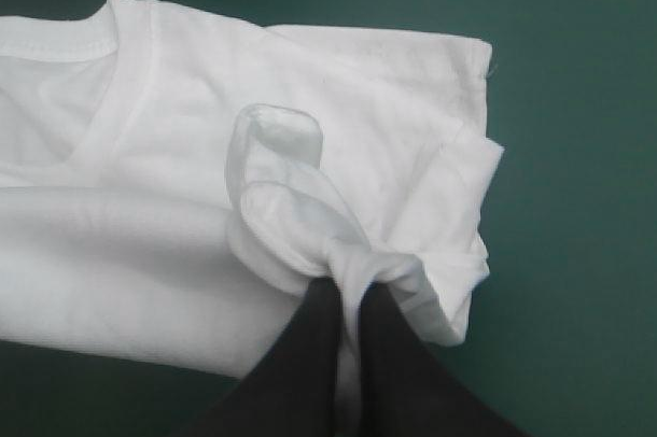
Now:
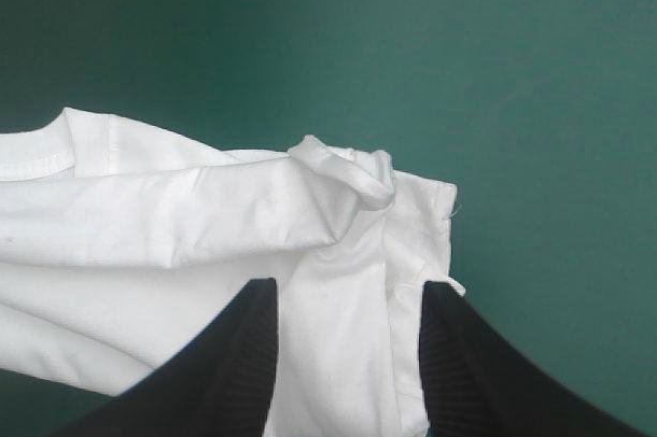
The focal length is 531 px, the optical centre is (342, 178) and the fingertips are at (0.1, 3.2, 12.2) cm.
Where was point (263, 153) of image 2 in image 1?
[304, 27]
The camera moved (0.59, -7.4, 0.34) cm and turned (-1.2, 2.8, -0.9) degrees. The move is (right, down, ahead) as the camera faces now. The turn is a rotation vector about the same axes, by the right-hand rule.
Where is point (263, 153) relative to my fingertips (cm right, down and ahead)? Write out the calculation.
Match in image 1: (304, 27)
Lens distortion: small
With the camera's turn undone = (304, 27) rotated by (1.2, -2.8, 0.9) degrees = (280, 13)
Shift in y = 13 - 153 = -140 px
Pixels from centre = 13 - 178 = -165 px
Depth = (focal length · move down - pixels from centre · move ahead) / shift = (531 · (-7.4) - (-165) · 0.34) / (-140) = (-3929.4 - (-56.1)) / (-140) = -3873.3 / (-140) = 27.7 cm
Right of the camera = (x - centre x) · depth / focal length = (263 - 342) · 27.7 / 531 = -4.1 cm
Down from the camera = (y - centre y) · depth / focal length = (153 - 178) · 27.7 / 531 = -1.3 cm
From the fingertips = (right, down, depth) - fingertips = (-4.1, -1.3, 27.7) - (0.1, 3.2, 12.2) = (-4.2, -4.5, 15.5) cm
Between the fingers? no
